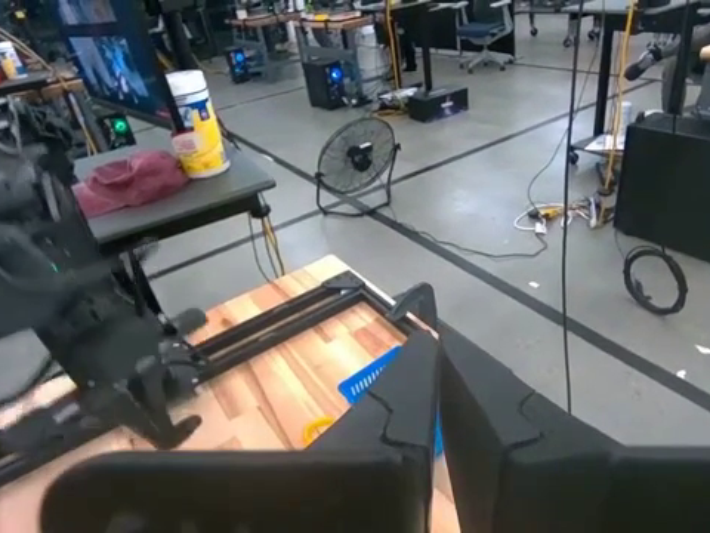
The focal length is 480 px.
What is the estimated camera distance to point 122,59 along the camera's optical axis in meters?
0.975

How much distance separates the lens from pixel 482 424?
70 mm

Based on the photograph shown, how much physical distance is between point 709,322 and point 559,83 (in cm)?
400.3

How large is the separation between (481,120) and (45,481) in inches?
171.31

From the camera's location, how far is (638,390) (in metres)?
1.593

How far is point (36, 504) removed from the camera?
2.061ft

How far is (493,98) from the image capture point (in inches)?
192.83

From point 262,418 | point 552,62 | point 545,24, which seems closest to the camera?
point 262,418

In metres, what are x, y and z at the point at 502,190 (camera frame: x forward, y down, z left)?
(3.100, -0.502, -0.976)

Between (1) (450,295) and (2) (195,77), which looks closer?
(2) (195,77)

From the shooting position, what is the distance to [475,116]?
4.483 meters

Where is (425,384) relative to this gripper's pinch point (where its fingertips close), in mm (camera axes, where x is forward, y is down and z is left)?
(-32, 0, 8)

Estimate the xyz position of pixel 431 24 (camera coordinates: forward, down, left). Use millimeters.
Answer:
(5113, -2609, -831)

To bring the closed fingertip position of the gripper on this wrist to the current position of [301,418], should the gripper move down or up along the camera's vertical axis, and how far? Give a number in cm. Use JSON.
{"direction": "down", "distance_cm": 19.2}

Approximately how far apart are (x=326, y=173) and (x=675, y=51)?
2231 millimetres

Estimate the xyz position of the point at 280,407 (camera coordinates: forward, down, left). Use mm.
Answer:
(694, 202, 105)

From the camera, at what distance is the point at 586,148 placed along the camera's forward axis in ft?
9.939

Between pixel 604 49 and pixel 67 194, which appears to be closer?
pixel 67 194

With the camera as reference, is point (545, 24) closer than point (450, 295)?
No

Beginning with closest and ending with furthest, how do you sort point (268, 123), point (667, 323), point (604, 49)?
point (667, 323) → point (604, 49) → point (268, 123)

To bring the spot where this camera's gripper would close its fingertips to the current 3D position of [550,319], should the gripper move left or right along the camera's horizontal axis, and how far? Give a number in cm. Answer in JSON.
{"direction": "right", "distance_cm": 81.8}

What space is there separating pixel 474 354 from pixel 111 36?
1097 mm

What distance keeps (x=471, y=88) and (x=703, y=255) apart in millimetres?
3809

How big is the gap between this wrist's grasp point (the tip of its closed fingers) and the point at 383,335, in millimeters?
689

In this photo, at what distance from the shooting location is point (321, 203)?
334.1 cm

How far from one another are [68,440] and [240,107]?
5.686 meters

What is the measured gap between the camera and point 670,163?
2061mm
